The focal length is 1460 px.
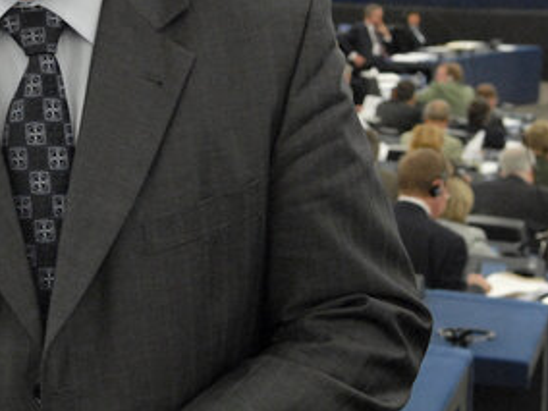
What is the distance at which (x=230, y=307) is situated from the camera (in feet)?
4.79

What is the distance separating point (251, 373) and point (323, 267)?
125 mm

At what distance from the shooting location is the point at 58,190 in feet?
4.72

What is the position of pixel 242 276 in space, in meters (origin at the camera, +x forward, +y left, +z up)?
(1.46, 0.03, -0.07)

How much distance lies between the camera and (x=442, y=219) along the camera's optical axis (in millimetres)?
6997

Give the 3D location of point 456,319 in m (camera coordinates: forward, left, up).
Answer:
(4.45, -0.54, -0.34)

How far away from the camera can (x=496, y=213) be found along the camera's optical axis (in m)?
7.50

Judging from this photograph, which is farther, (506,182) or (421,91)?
(421,91)

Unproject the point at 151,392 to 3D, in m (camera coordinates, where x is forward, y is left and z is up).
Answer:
(1.44, 0.12, -0.18)

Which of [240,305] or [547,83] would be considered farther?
[547,83]

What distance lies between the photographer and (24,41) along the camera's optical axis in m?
1.47

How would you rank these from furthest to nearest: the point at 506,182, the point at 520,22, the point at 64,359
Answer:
the point at 520,22 > the point at 506,182 > the point at 64,359

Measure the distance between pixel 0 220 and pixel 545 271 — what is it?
5261mm

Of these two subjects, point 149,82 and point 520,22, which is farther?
point 520,22

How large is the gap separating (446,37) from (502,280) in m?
11.3

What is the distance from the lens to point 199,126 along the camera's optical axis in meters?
1.44

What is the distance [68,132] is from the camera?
4.78 feet

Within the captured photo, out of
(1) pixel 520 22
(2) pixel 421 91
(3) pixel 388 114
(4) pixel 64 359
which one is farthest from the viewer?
(1) pixel 520 22

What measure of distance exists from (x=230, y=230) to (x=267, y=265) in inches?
2.7

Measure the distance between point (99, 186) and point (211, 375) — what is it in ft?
0.75

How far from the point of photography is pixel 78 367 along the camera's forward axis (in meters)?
1.40

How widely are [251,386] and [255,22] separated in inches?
14.6

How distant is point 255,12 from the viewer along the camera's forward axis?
4.92 feet
